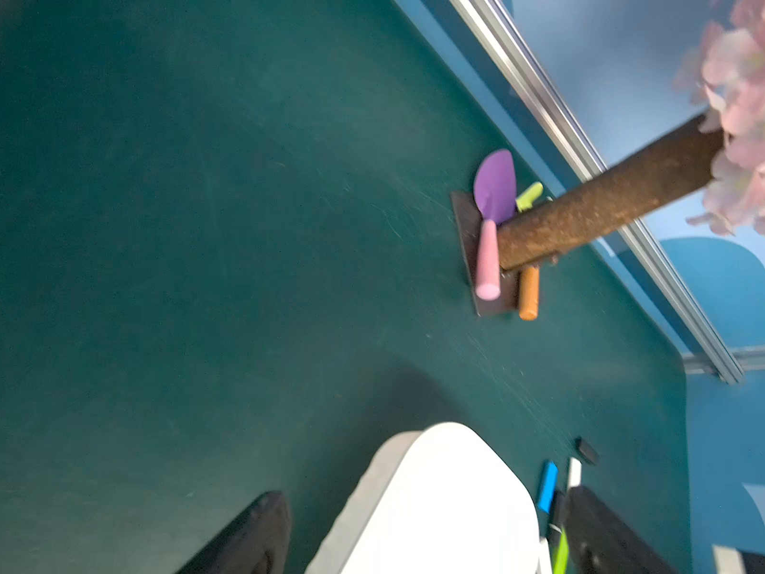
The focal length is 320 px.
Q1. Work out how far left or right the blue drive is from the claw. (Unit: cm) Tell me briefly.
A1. That's 14.5 centimetres to the right.

